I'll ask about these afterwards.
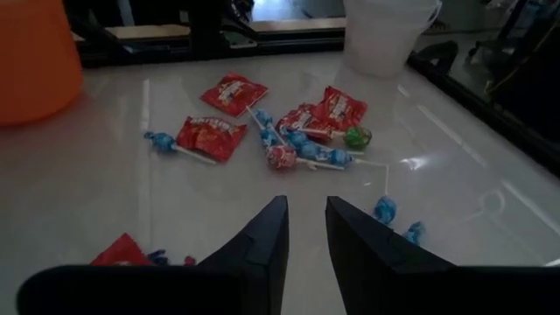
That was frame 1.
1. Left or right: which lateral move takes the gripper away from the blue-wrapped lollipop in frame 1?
right
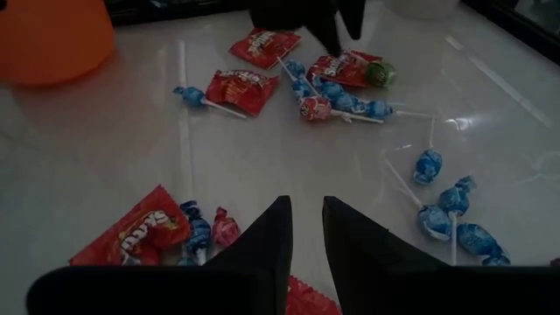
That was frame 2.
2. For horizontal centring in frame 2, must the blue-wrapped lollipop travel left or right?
left
